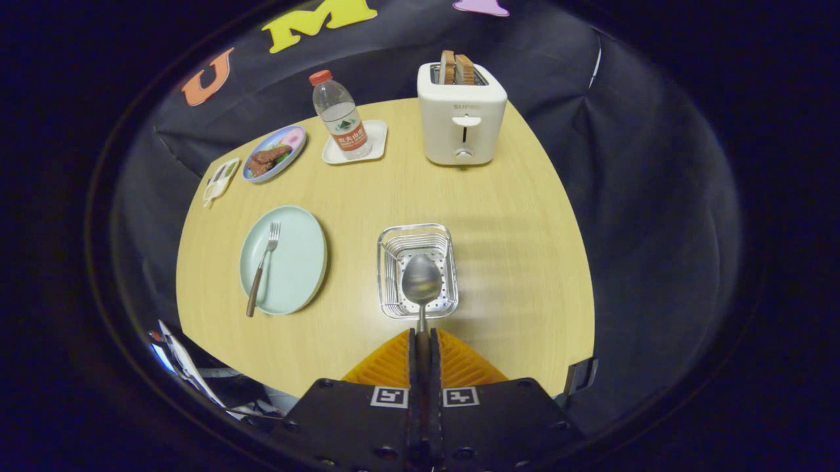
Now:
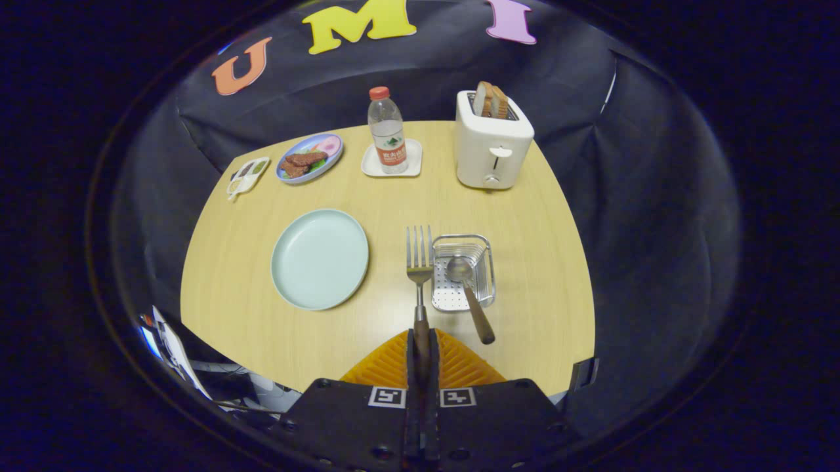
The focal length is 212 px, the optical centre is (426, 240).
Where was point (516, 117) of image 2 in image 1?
[485, 82]
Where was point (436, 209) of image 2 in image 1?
[401, 193]
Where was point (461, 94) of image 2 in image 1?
[423, 67]
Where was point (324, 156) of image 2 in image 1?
[287, 149]
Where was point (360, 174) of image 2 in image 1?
[322, 164]
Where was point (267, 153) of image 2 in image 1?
[238, 153]
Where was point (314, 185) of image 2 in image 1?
[277, 181]
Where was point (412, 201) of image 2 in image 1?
[375, 187]
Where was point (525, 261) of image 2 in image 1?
[508, 248]
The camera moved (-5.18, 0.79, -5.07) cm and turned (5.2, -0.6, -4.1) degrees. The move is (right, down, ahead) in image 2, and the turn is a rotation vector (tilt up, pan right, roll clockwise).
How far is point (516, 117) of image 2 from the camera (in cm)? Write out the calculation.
In image 1: (485, 82)
Lens distortion: too large to triangulate
Depth: about 29.0 cm
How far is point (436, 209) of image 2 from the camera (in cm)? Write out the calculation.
In image 1: (401, 193)
Lens distortion: small
With the camera's turn undone = (401, 193) rotated by (-5.2, 0.6, 4.1) degrees = (406, 211)
Parallax in x = 406 - 436 = -30 px
Pixels from centre = 406 - 426 = -20 px
Depth = (focal length * move right - pixels from centre * move ahead) / parallax = (212 * (-5.18) - (-20) * (-5.07)) / (-30) = (-1098.16 - 101.4) / (-30) = -1199.56 / (-30) = 40.0 cm
